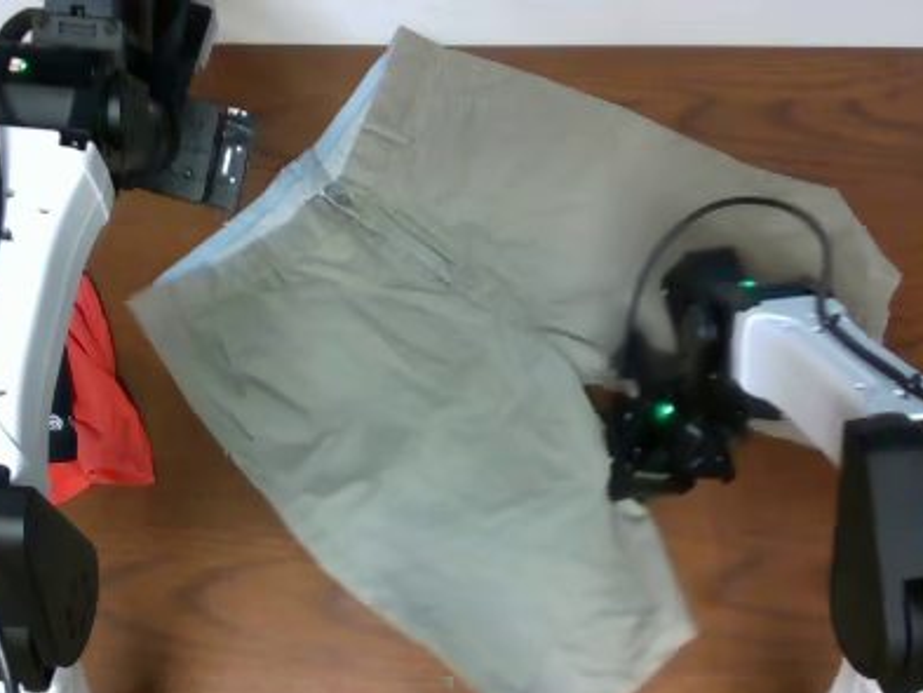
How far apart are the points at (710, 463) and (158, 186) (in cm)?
47.1
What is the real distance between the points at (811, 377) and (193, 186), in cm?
40.3
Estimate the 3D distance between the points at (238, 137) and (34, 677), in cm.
39.1
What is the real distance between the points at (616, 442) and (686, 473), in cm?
6.1
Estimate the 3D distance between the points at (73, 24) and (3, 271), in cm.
17.2
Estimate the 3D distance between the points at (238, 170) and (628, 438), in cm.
35.9
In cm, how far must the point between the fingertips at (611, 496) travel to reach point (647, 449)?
10.3
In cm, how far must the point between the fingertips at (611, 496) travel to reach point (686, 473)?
10.3
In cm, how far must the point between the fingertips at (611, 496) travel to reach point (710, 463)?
10.5
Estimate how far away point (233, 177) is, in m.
0.730
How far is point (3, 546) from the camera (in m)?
0.444
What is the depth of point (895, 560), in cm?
49.3
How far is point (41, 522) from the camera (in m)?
0.461
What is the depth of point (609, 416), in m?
0.846
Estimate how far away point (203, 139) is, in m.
0.707
